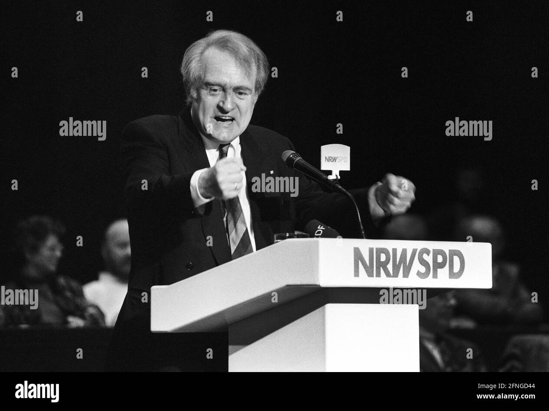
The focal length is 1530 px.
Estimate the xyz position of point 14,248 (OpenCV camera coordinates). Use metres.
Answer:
(-1.43, 0.23, 8.40)

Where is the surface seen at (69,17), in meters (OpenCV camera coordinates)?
(-1.09, -1.00, 8.11)

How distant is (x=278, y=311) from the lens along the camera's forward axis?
463 cm

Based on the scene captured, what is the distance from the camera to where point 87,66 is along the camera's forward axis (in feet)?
26.4

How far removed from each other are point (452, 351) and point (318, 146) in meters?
1.49

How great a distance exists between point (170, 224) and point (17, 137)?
2.71m

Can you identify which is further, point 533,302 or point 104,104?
point 533,302

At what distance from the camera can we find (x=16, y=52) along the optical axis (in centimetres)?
820

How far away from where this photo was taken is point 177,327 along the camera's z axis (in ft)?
15.1

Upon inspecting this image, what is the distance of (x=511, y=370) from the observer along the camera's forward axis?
28.2 feet

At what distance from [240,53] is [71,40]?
6.22 feet

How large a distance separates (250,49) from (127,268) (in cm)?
261

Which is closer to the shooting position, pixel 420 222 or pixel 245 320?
pixel 245 320

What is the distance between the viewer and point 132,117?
26.0 ft

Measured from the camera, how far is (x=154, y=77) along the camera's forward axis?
309 inches

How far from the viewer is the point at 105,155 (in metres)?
8.48

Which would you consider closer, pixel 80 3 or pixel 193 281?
pixel 193 281

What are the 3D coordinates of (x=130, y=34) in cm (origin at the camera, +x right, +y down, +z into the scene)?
(-75, -90, 802)

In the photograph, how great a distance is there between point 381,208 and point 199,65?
1482mm

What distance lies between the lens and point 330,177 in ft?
17.4

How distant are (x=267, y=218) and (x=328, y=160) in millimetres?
455

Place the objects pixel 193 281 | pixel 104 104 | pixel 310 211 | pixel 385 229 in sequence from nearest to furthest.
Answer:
pixel 193 281
pixel 310 211
pixel 104 104
pixel 385 229

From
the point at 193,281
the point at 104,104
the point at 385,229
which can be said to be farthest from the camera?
the point at 385,229
